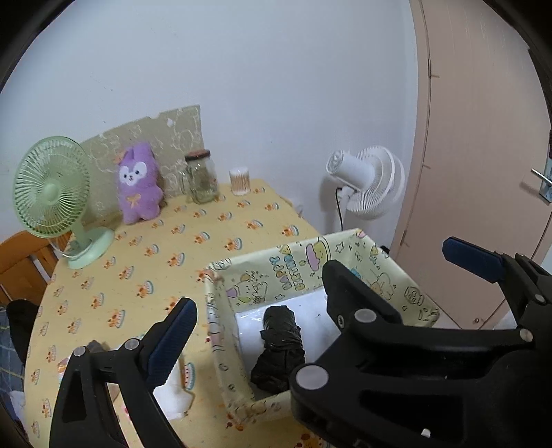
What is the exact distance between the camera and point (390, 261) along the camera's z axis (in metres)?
0.212

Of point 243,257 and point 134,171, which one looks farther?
point 134,171

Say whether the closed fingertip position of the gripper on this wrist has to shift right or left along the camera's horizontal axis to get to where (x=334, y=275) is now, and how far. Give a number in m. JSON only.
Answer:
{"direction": "right", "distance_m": 0.025}

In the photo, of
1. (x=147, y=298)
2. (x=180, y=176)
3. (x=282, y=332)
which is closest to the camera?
(x=282, y=332)

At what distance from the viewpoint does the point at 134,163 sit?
463 millimetres

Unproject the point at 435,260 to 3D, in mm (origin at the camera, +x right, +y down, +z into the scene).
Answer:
(922, 110, 992)

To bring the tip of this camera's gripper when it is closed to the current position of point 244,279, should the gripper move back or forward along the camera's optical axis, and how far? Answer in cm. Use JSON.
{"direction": "forward", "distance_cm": 10.7}

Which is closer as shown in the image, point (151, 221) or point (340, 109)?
point (151, 221)

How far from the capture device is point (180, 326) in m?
0.088

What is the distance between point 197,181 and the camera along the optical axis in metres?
0.533

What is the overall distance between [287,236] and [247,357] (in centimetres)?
25.9

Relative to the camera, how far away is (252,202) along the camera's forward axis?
1.829 ft

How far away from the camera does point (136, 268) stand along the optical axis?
36.1cm

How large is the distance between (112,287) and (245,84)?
2.151 feet

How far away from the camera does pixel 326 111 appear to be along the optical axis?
0.680m

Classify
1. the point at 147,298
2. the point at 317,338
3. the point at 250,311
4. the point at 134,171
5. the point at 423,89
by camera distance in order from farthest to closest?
the point at 423,89 > the point at 134,171 > the point at 147,298 > the point at 250,311 > the point at 317,338

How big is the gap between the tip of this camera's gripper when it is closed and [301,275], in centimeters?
13.6

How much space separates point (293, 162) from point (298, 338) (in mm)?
668

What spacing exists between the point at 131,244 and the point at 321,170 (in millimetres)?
724

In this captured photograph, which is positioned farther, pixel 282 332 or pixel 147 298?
pixel 147 298

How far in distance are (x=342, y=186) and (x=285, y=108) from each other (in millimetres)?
349

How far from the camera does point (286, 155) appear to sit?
0.727 metres

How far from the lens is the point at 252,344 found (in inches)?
9.17

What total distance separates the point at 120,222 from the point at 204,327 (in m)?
0.494

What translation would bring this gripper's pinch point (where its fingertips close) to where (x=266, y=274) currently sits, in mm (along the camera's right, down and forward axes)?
(-13, 3, 112)

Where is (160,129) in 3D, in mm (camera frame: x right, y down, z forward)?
(-352, -334, 498)

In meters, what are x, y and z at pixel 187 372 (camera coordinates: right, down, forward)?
(-0.111, 0.161, 0.208)
